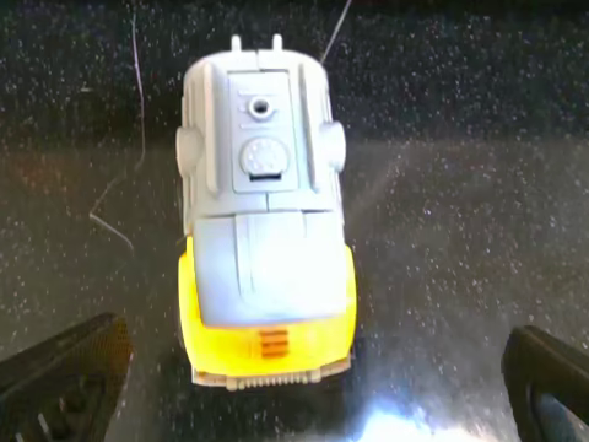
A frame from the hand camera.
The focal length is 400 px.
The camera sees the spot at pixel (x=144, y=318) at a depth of 15.8 cm.
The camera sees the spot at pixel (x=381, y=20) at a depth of 20.8 cm.
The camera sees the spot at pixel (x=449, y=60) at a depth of 20.7 cm.
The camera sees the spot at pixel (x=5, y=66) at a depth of 17.8 cm.
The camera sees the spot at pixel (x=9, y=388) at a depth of 6.4 cm.
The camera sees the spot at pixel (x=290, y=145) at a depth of 10.8 cm.
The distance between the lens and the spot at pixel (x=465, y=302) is 17.4 cm.
